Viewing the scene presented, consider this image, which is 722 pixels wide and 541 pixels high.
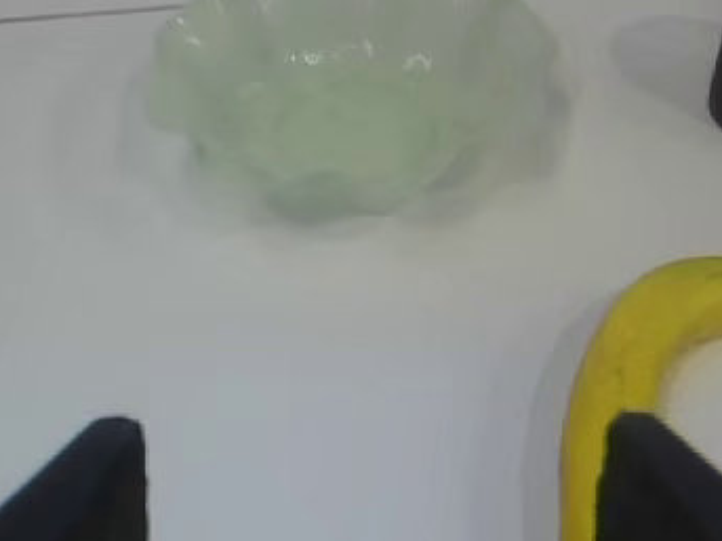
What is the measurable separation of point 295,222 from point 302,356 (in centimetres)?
8.8

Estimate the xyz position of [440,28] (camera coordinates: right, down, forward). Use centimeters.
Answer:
(4.8, -14.6, 61.7)

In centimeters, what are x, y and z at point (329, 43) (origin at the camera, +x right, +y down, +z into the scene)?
(-1.9, -13.8, 62.1)

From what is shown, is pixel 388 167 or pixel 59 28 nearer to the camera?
pixel 388 167

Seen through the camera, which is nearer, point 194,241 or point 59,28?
point 194,241

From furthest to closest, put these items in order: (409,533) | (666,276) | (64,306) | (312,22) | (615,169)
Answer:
(312,22) > (615,169) > (64,306) > (666,276) > (409,533)

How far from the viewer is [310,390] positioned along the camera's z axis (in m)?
0.465

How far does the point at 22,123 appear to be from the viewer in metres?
0.600

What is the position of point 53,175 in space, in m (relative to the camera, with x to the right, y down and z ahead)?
(-0.169, -0.052, 0.568)

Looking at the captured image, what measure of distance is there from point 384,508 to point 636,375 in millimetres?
115

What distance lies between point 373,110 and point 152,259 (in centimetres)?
15.9

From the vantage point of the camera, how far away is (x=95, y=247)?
53.0 cm

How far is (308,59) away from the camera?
61.6 centimetres

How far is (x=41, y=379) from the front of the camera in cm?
47.5

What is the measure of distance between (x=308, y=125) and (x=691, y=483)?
500 mm

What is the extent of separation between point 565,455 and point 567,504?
0.020m

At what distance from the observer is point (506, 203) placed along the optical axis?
0.541m

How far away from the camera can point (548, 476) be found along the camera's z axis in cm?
43.2

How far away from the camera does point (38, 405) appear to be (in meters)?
0.465

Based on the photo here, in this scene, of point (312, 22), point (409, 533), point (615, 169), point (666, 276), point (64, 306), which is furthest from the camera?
point (312, 22)

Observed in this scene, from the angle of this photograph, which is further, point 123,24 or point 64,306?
point 123,24

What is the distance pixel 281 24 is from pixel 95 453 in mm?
528

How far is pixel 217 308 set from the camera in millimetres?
500
